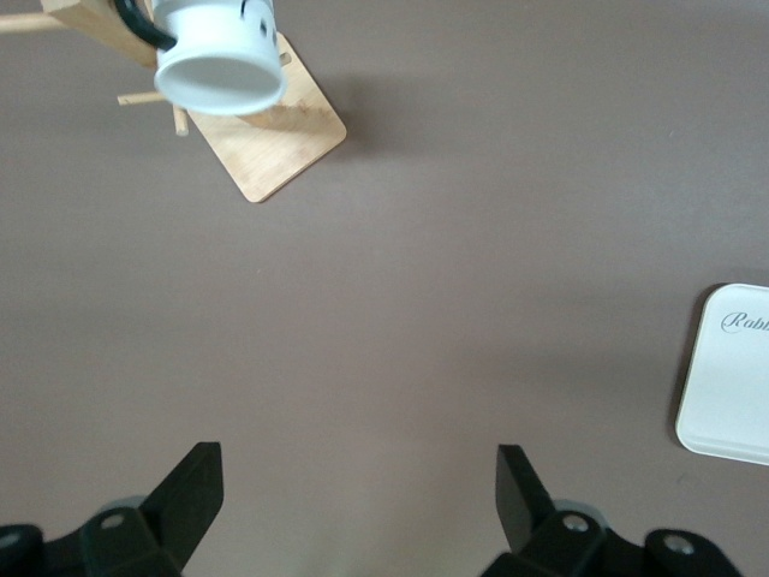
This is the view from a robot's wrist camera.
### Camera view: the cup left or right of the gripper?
left

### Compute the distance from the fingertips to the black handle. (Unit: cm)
31.8 cm

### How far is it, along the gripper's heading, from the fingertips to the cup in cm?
16.6 cm

